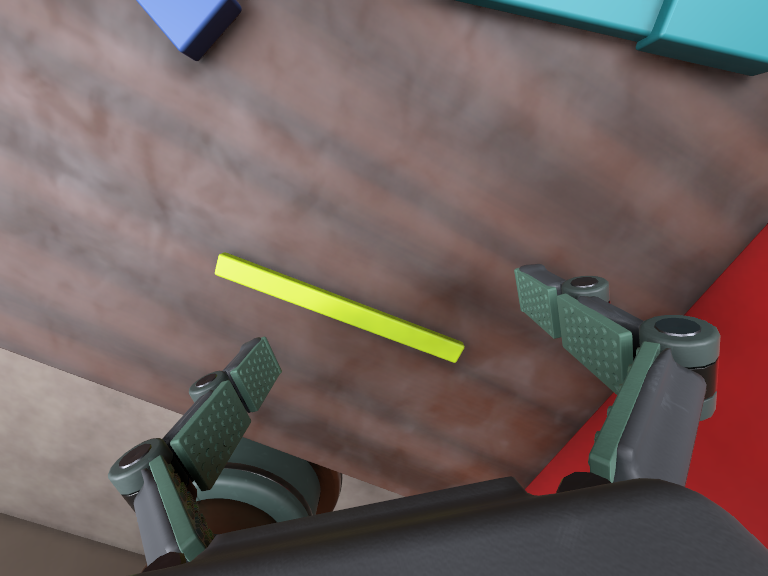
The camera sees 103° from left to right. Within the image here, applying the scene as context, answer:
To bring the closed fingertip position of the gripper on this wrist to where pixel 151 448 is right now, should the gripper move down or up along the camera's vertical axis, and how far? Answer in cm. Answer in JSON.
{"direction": "down", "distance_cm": 3.4}

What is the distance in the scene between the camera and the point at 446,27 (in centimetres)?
16.4

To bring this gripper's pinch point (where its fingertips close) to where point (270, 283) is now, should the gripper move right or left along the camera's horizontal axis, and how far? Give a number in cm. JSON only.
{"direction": "left", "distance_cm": 8.0}

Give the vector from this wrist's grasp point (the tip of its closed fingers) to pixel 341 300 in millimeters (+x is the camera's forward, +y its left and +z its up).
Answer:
(41, 33, 11)

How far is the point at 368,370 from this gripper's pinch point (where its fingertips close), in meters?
0.08

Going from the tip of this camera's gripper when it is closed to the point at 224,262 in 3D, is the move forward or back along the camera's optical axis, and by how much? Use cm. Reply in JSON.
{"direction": "forward", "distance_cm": 3.2}

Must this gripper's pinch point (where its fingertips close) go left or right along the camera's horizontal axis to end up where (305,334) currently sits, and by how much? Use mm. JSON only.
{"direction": "left", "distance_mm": 62}

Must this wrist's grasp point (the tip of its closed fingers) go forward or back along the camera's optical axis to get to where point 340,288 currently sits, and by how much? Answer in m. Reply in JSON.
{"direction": "forward", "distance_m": 0.046}

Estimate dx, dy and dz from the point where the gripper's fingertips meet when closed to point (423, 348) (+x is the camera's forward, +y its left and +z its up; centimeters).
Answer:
(5.2, -2.5, -2.4)

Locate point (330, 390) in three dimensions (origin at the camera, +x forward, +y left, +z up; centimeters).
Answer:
(24.4, 4.3, -8.1)

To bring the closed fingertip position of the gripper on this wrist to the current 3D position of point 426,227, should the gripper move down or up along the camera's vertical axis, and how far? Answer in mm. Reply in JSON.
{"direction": "up", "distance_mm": 59}

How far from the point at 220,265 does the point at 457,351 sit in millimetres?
173

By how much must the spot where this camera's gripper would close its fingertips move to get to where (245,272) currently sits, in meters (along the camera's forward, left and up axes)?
(0.034, 0.095, 0.030)

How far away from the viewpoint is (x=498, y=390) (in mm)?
242

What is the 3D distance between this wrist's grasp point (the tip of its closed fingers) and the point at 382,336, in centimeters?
5.3

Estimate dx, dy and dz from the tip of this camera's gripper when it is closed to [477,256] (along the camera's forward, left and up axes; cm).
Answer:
(3.7, -5.9, 4.0)

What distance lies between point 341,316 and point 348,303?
11 millimetres

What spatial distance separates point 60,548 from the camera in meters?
1.37

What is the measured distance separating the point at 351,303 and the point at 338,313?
1.2 centimetres

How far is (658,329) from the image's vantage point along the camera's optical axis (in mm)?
84
